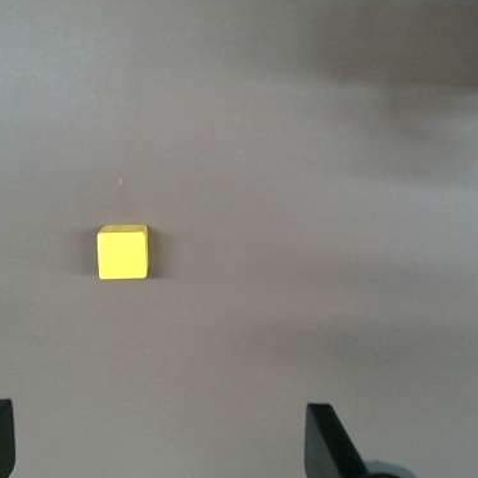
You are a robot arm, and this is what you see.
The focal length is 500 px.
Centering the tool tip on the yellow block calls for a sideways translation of 6.4 cm left.
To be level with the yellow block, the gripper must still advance 35.3 cm.
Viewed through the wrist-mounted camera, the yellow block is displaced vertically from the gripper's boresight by 1.1 cm up.
